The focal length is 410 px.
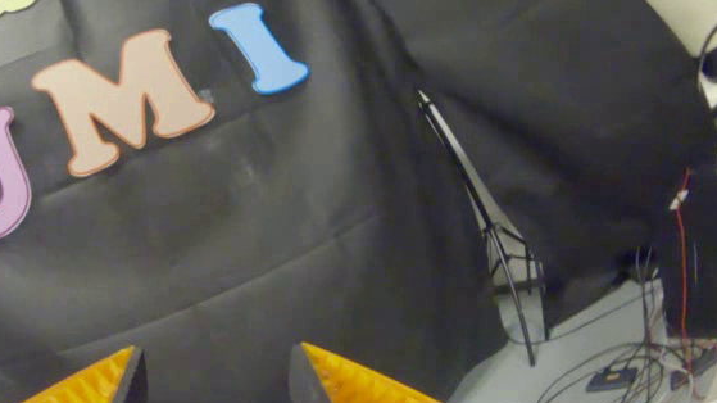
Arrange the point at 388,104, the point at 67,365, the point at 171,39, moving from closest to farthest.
the point at 67,365
the point at 171,39
the point at 388,104

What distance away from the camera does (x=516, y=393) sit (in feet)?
2.275

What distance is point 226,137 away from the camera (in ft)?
2.558

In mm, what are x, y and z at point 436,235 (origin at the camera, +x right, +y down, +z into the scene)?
(182, 89, 932)

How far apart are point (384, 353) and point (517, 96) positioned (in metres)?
0.670

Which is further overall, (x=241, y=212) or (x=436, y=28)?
(x=436, y=28)

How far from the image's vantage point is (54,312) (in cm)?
55.9

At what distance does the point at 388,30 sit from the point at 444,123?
0.308 metres

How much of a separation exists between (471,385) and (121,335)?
72.6cm

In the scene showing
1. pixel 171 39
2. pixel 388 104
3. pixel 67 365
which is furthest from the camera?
pixel 388 104

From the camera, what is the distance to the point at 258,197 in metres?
0.773

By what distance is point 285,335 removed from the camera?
2.368 ft

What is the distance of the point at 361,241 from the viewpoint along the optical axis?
818 millimetres

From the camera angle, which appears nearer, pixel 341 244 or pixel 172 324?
pixel 172 324

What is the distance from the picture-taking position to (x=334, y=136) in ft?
2.779

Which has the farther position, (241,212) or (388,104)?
(388,104)

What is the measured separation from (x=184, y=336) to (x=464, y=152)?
798 millimetres

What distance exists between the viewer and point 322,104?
34.10 inches

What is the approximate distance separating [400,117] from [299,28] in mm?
342

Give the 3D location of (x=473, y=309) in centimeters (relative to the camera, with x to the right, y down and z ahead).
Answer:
(29.6, 29.6, 94.9)

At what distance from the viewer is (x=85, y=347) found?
0.570m

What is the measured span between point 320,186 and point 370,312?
0.304 metres

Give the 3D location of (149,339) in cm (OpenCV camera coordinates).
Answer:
(-34.3, 29.0, 62.1)
